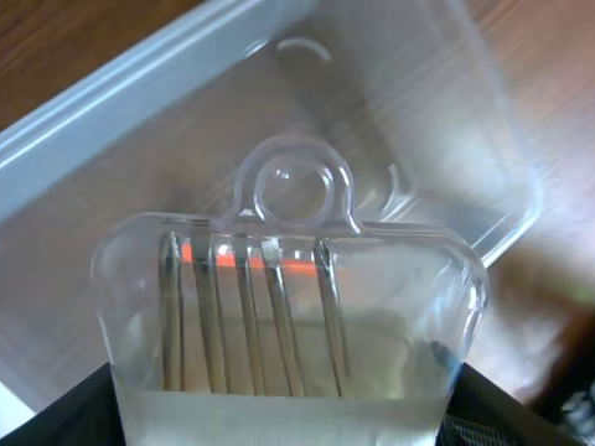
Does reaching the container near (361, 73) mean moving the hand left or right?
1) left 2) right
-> 2
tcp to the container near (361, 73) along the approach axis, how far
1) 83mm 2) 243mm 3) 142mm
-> 2
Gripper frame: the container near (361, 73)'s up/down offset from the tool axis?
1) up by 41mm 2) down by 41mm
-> 1
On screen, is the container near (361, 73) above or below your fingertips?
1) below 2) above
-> 2
